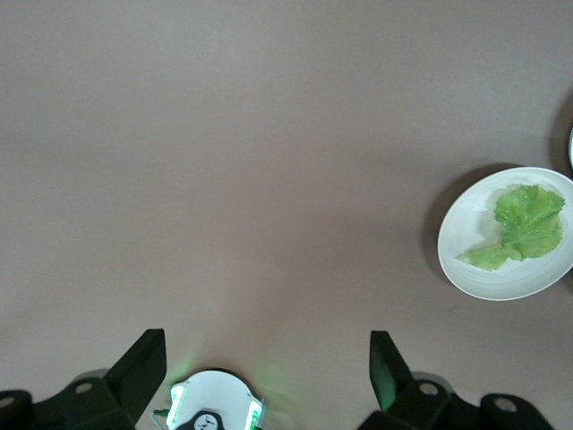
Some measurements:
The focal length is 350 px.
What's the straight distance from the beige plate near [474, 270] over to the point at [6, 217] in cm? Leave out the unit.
80.7
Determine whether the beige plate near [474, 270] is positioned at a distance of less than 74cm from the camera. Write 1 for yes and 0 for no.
1
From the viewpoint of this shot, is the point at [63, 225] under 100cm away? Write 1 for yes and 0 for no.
1
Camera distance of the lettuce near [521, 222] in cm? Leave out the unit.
54.1
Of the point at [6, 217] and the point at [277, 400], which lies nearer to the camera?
point at [6, 217]
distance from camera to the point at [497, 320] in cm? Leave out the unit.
62.1
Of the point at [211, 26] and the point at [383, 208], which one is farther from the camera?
point at [383, 208]
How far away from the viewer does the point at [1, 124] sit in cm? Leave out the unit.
54.3
